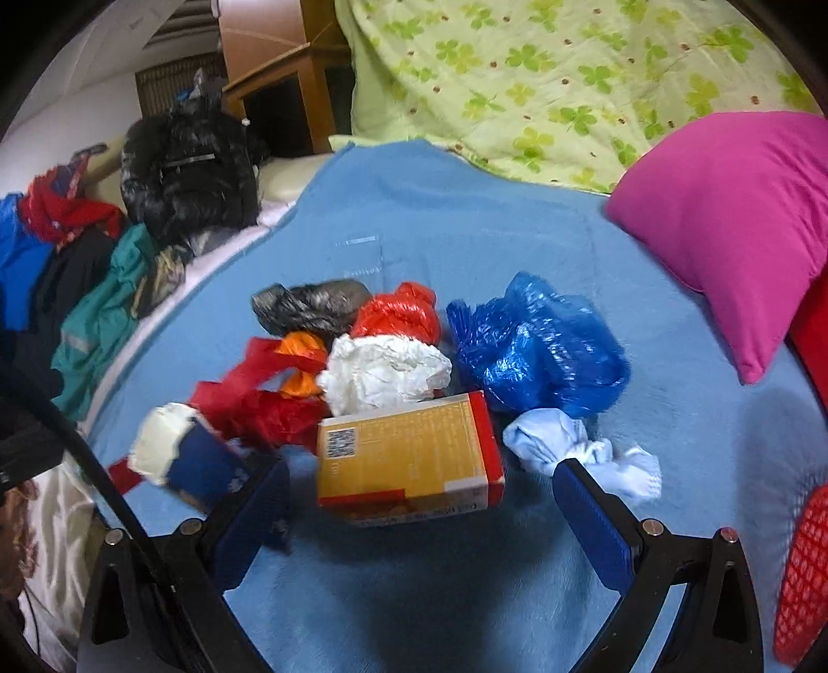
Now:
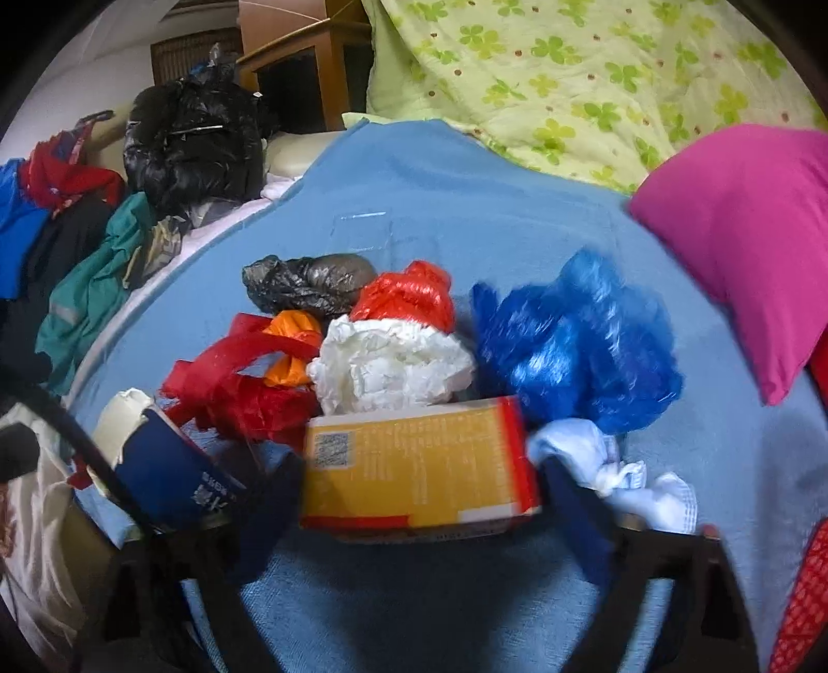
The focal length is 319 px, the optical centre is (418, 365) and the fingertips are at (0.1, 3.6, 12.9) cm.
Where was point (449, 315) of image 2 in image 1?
[435, 327]
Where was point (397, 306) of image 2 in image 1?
[390, 323]
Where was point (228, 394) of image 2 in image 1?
[251, 407]
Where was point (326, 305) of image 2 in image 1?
[329, 326]
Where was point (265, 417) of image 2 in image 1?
[284, 423]
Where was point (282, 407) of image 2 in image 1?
[298, 414]
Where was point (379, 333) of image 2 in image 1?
[375, 347]
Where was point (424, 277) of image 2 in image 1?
[411, 297]
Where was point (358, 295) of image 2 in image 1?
[356, 316]
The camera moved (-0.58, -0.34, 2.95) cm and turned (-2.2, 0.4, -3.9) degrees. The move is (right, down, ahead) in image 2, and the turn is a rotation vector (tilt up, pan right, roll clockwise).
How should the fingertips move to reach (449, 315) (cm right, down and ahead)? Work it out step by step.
Same point in image 1: (435, 327)
Lens distortion: too large to triangulate
Depth ~ 18.0 cm
Right of the camera = (x - centre x) * depth / focal length = (449 - 418) * 18.0 / 319 = 1.7 cm
Down from the camera = (y - centre y) * depth / focal length = (315 - 365) * 18.0 / 319 = -2.8 cm
From the fingertips = (right, down, depth) - fingertips = (1.7, -2.8, 18.0) - (0.1, 3.6, 12.9) = (1.6, -6.4, 5.1) cm
Between the fingers? no
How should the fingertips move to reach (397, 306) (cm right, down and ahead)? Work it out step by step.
Same point in image 1: (390, 323)
Lens distortion: small
Without the rotation = (390, 323) rotated by (2.2, -0.4, 3.9) degrees = (391, 309)
Shift in x = 391 - 397 = -6 px, too small to triangulate
Depth ~ 17.1 cm
Right of the camera = (x - centre x) * depth / focal length = (397 - 418) * 17.1 / 319 = -1.1 cm
Down from the camera = (y - centre y) * depth / focal length = (306 - 365) * 17.1 / 319 = -3.2 cm
From the fingertips = (right, down, depth) - fingertips = (-1.1, -3.2, 17.1) - (0.1, 3.6, 12.9) = (-1.2, -6.8, 4.2) cm
Between the fingers? no
